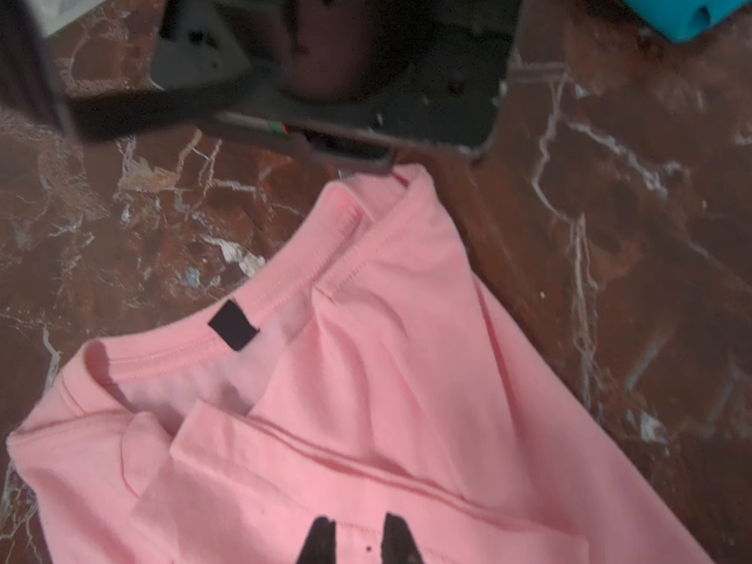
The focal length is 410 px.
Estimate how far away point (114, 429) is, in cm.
18.8
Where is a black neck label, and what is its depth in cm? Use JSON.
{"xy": [232, 325], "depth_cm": 19.9}
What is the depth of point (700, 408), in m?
0.170
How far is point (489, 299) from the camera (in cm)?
18.8
